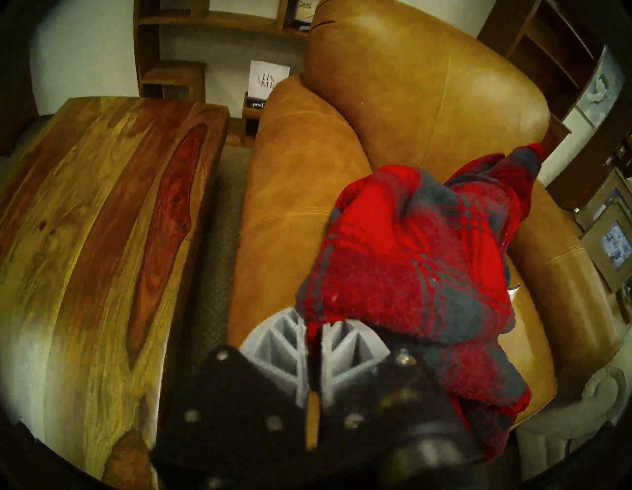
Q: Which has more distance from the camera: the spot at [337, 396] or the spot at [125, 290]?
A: the spot at [125, 290]
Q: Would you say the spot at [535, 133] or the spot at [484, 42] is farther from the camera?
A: the spot at [484, 42]
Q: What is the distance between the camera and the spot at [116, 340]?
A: 13.1 inches
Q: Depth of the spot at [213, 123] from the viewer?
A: 28.4 inches
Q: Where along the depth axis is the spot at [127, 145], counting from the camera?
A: 22.7 inches
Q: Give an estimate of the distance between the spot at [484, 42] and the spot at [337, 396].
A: 76.2 inches
